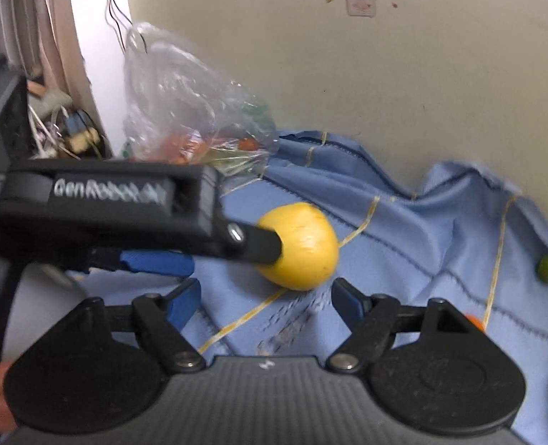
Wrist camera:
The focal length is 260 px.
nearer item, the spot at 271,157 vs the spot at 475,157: spot at 475,157
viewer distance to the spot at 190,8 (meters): 0.346
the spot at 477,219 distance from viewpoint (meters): 0.228
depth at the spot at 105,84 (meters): 0.501
